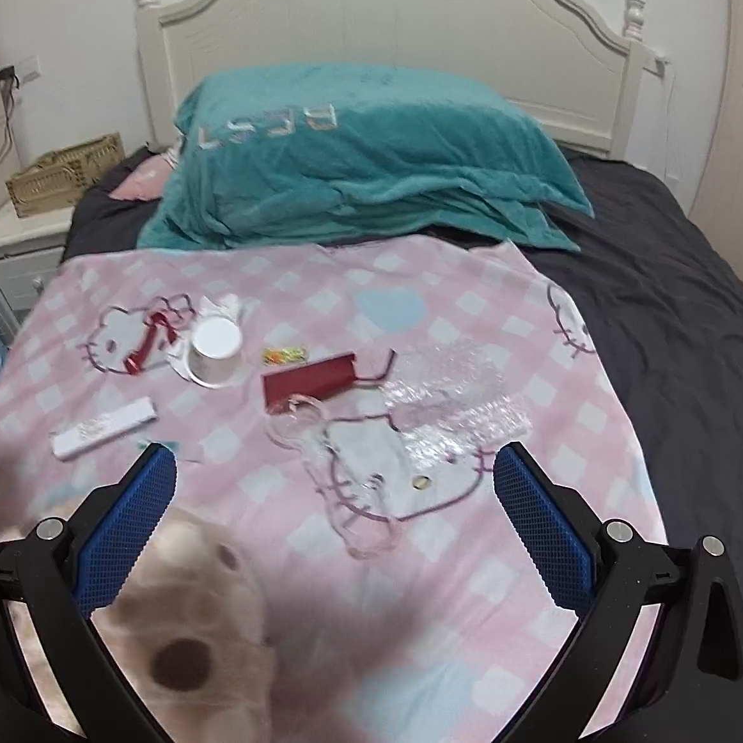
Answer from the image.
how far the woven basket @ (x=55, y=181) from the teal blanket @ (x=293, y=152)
approx 0.66 metres

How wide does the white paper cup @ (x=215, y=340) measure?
That'd be about 0.05 metres.

